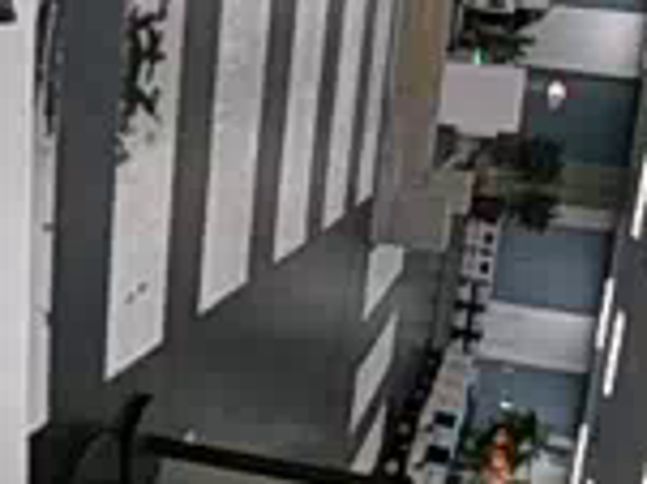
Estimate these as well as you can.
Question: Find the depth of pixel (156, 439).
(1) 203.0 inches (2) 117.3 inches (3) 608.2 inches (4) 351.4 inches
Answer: 2

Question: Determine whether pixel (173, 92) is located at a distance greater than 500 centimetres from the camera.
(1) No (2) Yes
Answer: 1

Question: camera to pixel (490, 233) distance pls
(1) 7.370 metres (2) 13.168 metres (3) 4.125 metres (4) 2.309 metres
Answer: 2

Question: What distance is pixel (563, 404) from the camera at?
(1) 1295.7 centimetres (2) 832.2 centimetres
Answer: 1

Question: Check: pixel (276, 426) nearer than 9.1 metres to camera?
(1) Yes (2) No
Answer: 1

